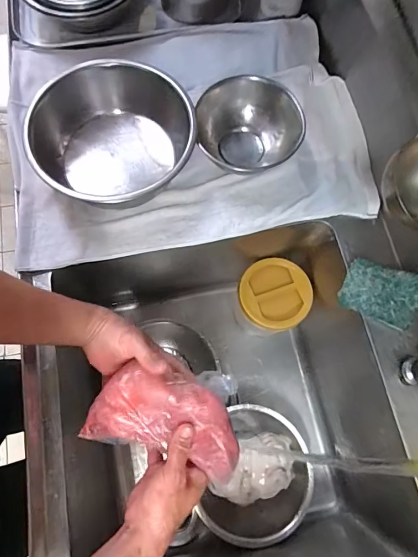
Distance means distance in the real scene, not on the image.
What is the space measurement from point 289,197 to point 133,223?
25.6 cm

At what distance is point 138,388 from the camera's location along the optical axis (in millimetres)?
459

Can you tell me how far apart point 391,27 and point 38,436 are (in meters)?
0.775

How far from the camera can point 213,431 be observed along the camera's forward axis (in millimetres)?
459

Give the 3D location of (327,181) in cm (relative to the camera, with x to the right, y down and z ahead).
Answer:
(19.4, -16.0, 62.0)

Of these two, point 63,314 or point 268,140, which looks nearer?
point 63,314

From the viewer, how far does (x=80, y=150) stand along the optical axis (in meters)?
0.633

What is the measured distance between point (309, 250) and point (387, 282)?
0.610ft

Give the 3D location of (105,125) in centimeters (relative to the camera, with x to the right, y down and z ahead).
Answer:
(-17.8, -26.3, 62.1)

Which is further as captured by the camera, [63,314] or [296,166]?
[296,166]

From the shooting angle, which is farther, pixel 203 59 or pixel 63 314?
pixel 203 59

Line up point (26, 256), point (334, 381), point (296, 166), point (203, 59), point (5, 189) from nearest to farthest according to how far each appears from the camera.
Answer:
point (26, 256) → point (296, 166) → point (203, 59) → point (334, 381) → point (5, 189)

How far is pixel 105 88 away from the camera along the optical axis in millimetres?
604

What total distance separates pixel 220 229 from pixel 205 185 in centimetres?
7.9

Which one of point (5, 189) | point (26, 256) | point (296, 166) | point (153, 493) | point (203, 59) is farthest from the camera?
point (5, 189)

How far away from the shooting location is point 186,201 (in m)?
0.602

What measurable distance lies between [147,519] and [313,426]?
0.508 metres

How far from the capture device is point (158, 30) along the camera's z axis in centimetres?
69.4

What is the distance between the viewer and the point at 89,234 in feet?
1.903

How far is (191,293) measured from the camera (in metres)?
0.874

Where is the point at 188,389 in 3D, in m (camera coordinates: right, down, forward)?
(-0.027, 0.139, 0.464)

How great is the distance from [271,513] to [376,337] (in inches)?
15.99

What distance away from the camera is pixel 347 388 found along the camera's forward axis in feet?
2.672
